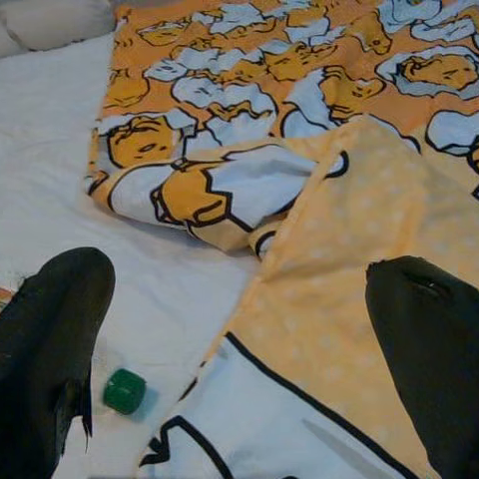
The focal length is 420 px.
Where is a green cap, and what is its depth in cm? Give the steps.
Location: (125, 390)
Edge pixels: (106, 383), (142, 401)
Apparent size = sqrt((142 - 106)^2 + (401 - 383)^2) = 40 px
True size: about 2.9 cm
Depth = focal length * true size / apparent size = 420 * 2.9 / 40 = 30.4 cm
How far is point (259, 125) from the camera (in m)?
0.570
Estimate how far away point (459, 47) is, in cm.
67.9
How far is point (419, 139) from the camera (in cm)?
49.3
